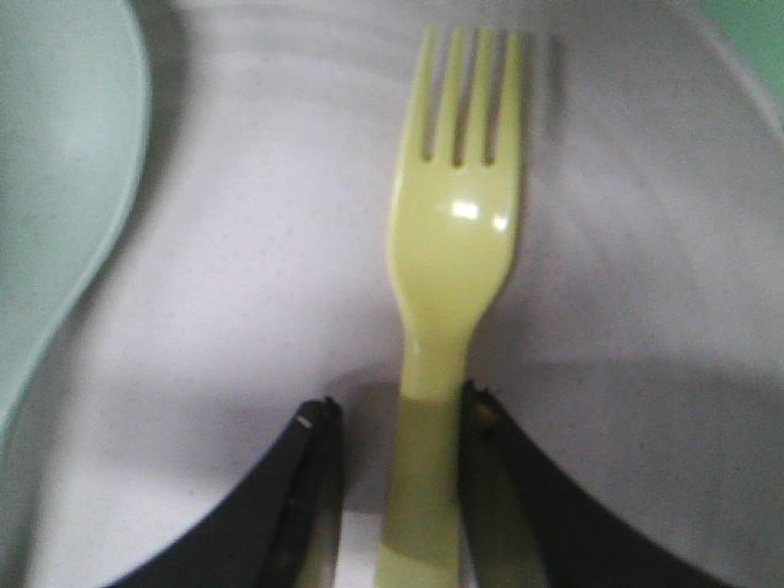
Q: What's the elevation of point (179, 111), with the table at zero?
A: Its height is 0.0 cm.
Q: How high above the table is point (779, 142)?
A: It's 1.8 cm up.
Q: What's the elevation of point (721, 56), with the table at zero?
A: Its height is 1.7 cm.
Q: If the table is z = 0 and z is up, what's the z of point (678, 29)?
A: Its height is 1.6 cm.
